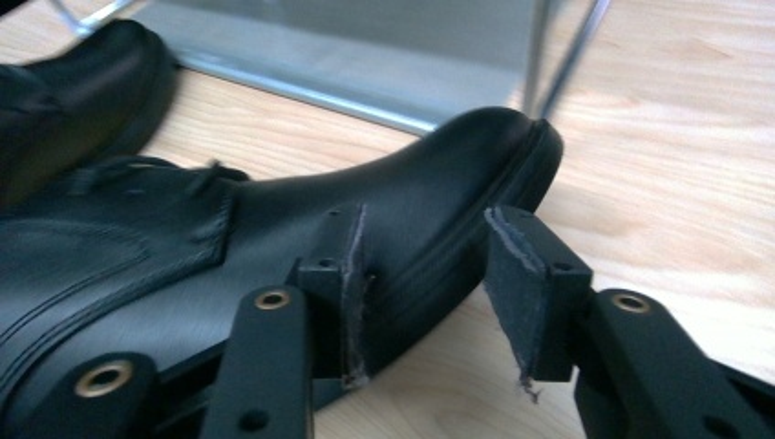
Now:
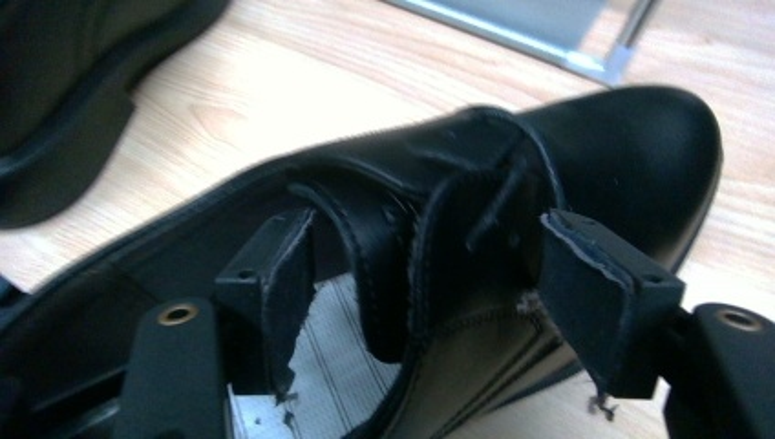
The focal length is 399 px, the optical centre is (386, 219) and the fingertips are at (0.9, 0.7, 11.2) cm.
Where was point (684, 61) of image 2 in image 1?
[607, 127]
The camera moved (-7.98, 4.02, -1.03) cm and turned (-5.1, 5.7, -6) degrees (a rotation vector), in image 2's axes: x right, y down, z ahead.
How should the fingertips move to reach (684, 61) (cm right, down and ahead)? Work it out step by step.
Same point in image 1: (607, 127)
Lens distortion: small
With the camera's turn undone = (607, 127) rotated by (5.1, -5.7, 6) degrees = (572, 116)
Shift in x = 572 − 684 = -112 px
Pixels from centre = 572 − 386 = 186 px
Depth = (focal length × move right − pixels from centre × move ahead) ÷ shift = (399 × (-7.98) − 186 × (-1.03)) ÷ (-112) = (-3184.02 − (-191.58)) ÷ (-112) = -2992.44 ÷ (-112) = 26.7 cm
Right of the camera ≈ 20.2 cm
Down from the camera ≈ -10.7 cm
Offset = (right, down, depth) − fingertips = (20.2, -10.7, 26.7) − (0.9, 0.7, 11.2) = (19.3, -11.4, 15.5) cm
Between the fingers? no
